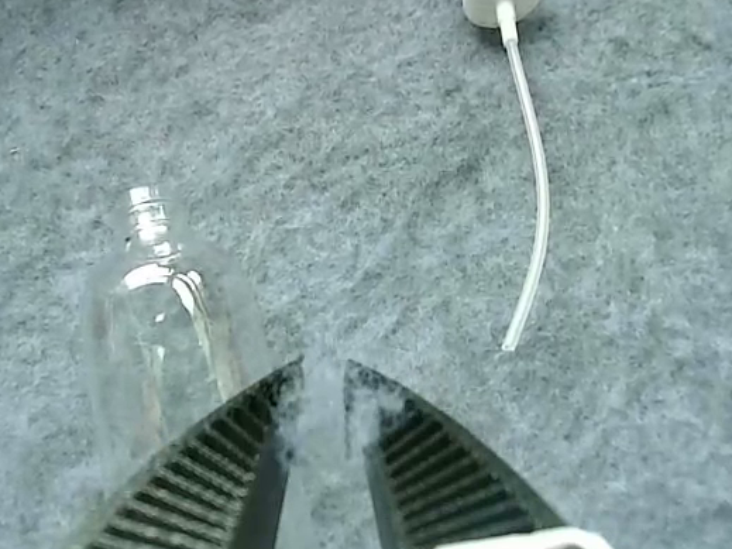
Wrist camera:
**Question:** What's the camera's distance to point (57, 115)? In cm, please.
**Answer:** Around 20.6 cm

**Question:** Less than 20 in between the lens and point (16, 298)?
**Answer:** Yes

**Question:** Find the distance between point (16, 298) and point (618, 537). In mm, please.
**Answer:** Around 172 mm

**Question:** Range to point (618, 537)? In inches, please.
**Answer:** Around 5.7 in

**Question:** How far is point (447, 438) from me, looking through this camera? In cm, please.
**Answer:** Around 10.6 cm

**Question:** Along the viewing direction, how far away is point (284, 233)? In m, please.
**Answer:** Around 0.182 m

